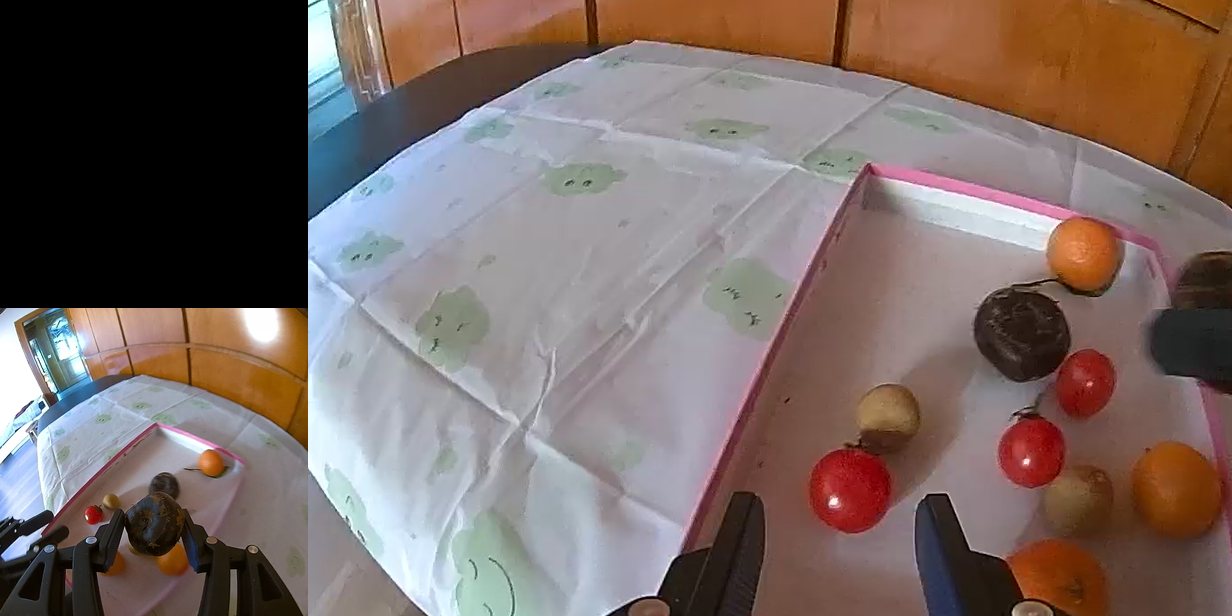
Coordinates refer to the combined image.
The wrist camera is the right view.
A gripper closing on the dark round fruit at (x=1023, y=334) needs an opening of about 4.5 centimeters.
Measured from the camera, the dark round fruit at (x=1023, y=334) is 22.6 centimeters away.
